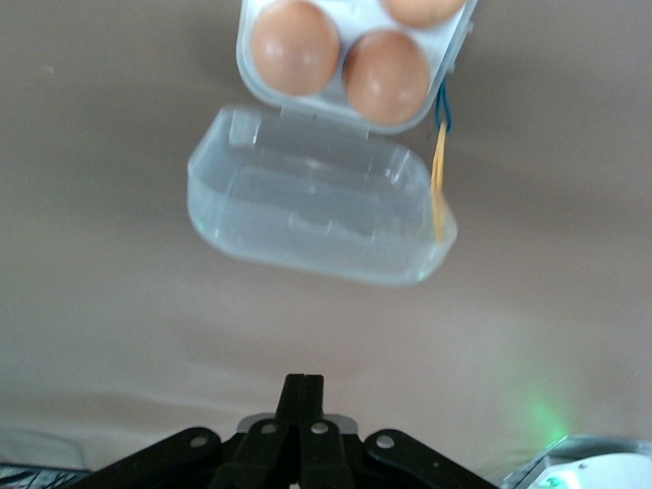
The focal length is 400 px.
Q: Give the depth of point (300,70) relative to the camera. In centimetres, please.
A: 17.4cm
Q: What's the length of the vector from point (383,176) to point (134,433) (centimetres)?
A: 47.5cm
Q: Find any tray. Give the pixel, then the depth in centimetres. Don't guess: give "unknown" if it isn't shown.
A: (340,98), 20.1cm
